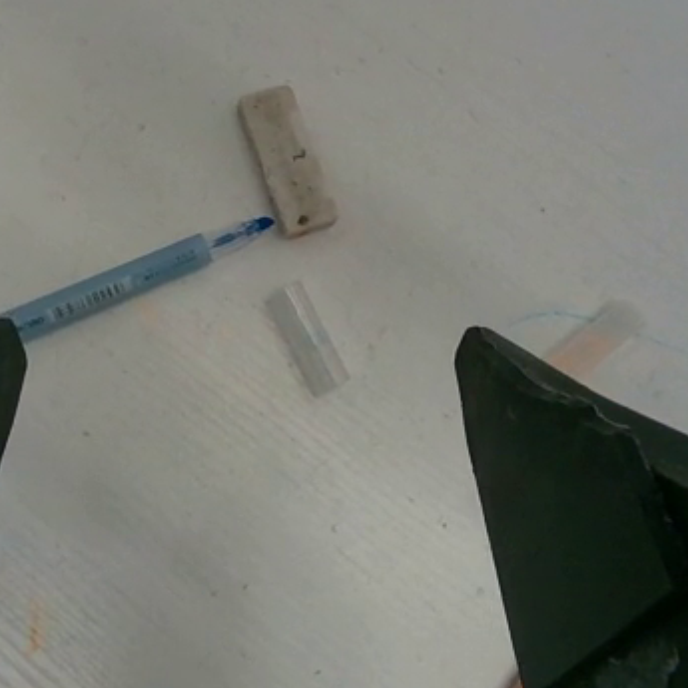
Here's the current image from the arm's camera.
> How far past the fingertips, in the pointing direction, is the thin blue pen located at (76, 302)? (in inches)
2.7 in.
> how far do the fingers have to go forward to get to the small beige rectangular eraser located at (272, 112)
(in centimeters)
13.8 cm.
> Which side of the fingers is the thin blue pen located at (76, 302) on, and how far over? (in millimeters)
Left: 58 mm.
